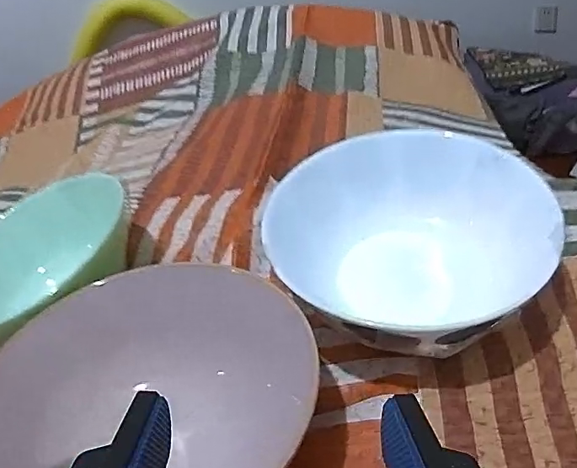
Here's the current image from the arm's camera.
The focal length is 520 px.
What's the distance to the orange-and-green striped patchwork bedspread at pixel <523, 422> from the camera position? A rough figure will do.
19 centimetres.
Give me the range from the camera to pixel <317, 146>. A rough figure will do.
43 centimetres.
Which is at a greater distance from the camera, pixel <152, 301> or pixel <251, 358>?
Pixel <152, 301>.
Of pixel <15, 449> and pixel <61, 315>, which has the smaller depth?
Pixel <15, 449>.
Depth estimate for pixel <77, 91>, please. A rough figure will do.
68 centimetres.
